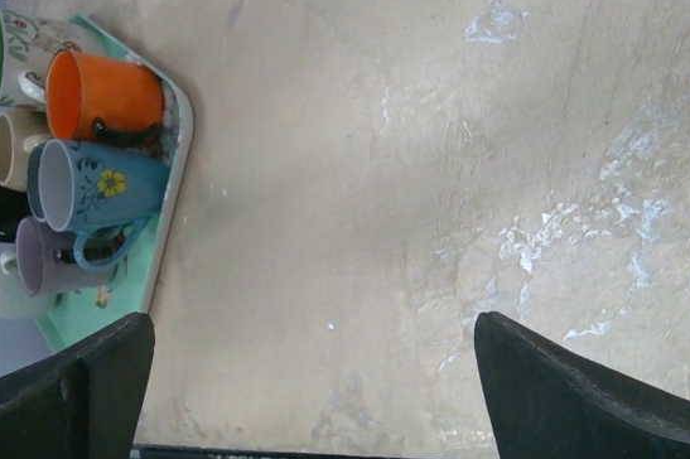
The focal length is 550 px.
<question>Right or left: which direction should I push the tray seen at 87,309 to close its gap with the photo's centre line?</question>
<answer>right</answer>
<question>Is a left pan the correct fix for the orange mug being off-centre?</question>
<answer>yes</answer>
